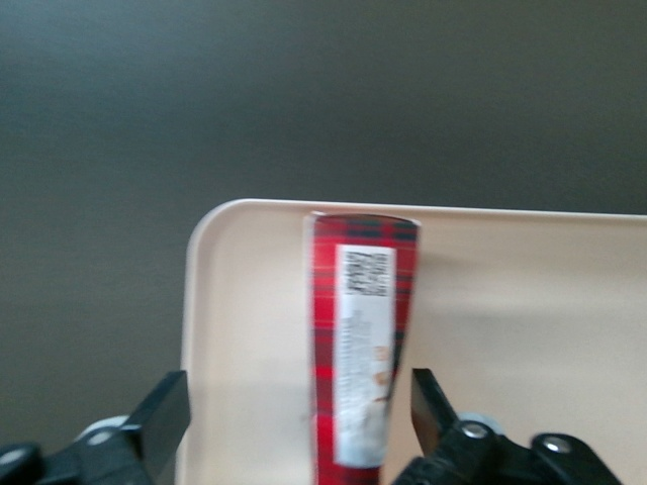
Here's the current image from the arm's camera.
1. Tell me how to nudge the arm so it's aiming right at the tray at (505, 303).
0.123 m right, 0.005 m up
2. Tell me how to nudge the arm so it's aiming right at the red cookie box at (359, 344).
0.023 m right, 0.024 m up
3. Distance of the red cookie box at (359, 344) from the lens?
0.134 m
4. how far is the tray at (505, 303) in front of gripper along the direction its pointing
0.078 m
